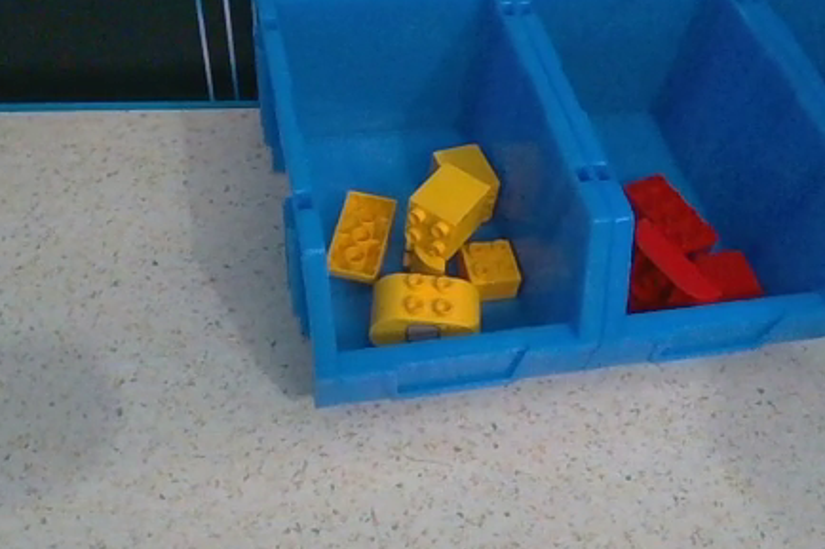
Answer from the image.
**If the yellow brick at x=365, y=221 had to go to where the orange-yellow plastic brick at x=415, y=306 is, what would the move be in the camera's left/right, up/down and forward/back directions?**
Right 28 millimetres, down 60 millimetres, back 58 millimetres.

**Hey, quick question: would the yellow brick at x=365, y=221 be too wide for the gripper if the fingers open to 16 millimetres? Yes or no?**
Yes.

